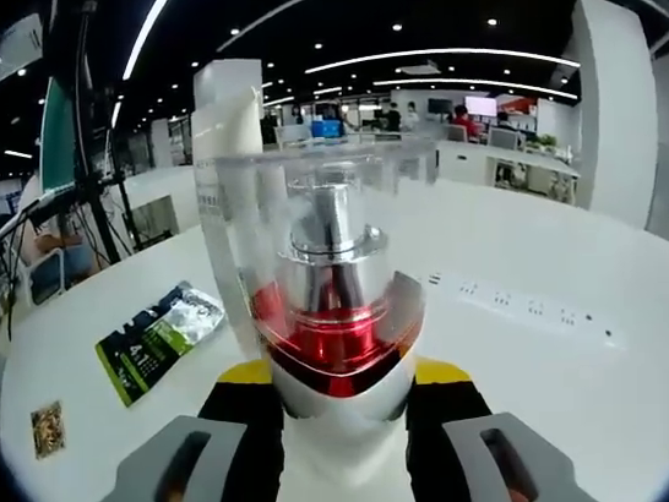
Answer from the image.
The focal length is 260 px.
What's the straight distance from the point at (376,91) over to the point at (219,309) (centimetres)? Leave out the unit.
582.3
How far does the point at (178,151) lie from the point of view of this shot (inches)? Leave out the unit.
177.0
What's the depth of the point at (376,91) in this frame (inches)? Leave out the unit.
188.3
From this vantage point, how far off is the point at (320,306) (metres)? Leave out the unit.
0.060
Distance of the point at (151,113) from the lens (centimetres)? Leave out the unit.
385.8
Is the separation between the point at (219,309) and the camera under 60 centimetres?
yes
